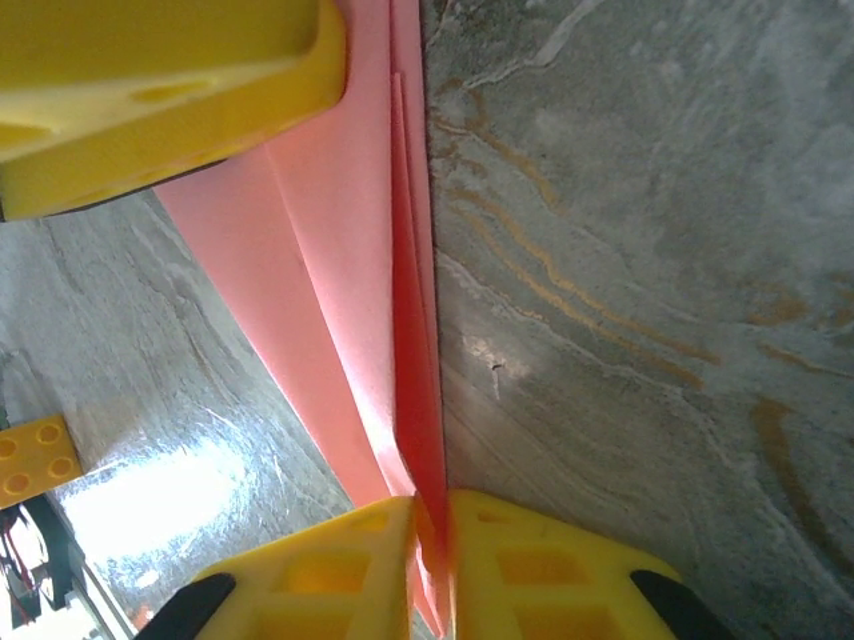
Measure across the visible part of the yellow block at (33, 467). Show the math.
Actual span ≈ 3.1 cm
Opposite edges: (20, 426), (42, 493)
Span in the image = √((42 − 20)² + (493 − 426)²) = 71 px
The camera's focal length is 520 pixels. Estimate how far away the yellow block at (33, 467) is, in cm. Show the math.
Distance from the camera = focal length × actual span ÷ span in the image = 520 × 3.1 ÷ 71 = 22.7 cm
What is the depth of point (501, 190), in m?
0.074
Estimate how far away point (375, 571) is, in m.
0.065
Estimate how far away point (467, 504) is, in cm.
8.4
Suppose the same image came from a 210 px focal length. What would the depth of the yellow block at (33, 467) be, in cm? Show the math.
Distance from the camera = focal length × actual span ÷ span in the image = 210 × 3.1 ÷ 71 = 9.2 cm
